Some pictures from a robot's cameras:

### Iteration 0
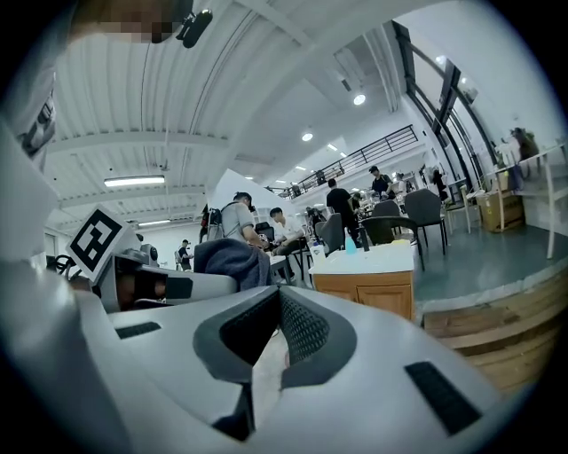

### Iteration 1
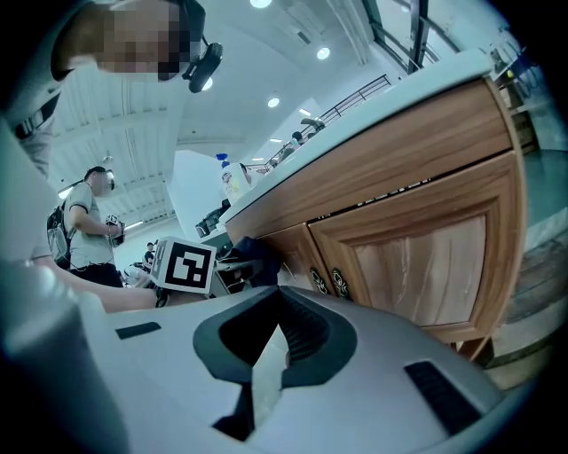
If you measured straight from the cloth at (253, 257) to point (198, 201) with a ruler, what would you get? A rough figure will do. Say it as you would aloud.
three hundred sixty-four centimetres

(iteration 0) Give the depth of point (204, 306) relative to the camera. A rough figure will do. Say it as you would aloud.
seven centimetres

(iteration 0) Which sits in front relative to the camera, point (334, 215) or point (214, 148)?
point (334, 215)

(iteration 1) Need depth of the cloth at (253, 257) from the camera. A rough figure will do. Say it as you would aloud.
twenty-six centimetres

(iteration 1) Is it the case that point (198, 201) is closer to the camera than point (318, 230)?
no

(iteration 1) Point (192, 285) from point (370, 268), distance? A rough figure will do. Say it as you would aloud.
twenty-four centimetres

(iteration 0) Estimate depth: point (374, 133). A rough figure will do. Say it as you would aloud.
four hundred thirty-nine centimetres

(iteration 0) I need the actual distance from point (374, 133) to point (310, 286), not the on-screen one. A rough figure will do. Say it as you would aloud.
six hundred forty-two centimetres

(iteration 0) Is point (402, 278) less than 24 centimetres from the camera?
no

